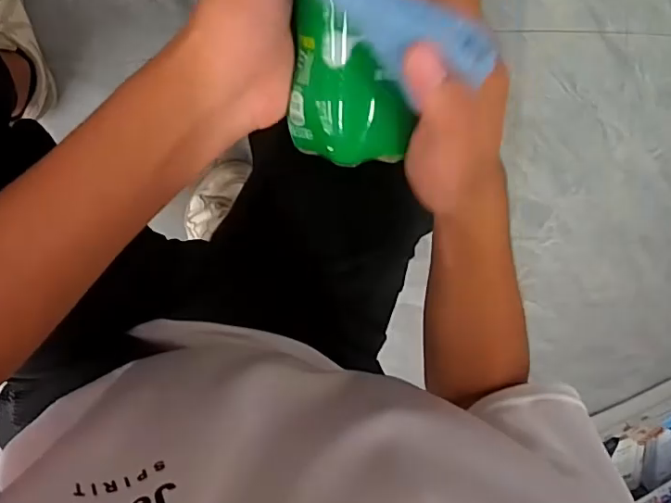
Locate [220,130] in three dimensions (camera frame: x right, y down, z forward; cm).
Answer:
(-5.1, -5.5, 25.1)

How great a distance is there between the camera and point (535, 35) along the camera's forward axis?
0.90 metres

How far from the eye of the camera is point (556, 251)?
1.14 meters

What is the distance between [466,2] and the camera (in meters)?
0.22

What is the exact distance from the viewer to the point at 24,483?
22.8 centimetres

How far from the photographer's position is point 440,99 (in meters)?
0.21

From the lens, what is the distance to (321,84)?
252 millimetres

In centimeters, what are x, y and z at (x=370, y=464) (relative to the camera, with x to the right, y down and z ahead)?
(2.3, 10.9, 28.2)

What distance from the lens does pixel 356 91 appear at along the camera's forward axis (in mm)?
255

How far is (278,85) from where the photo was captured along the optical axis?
0.25 meters

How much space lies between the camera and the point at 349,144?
0.851 ft

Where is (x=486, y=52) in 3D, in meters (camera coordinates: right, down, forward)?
(0.061, -0.073, 0.202)
